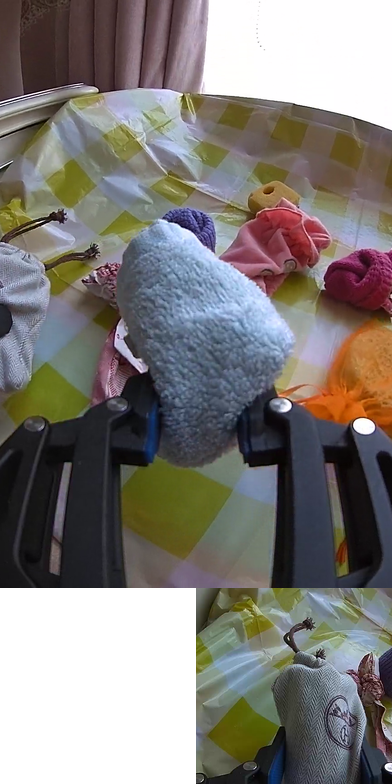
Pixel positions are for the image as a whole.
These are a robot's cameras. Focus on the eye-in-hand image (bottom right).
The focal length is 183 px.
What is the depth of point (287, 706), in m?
0.106
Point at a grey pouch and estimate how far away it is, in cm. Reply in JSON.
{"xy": [319, 734], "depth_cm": 9.1}
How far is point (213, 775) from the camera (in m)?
0.131
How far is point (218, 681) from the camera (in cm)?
16.3
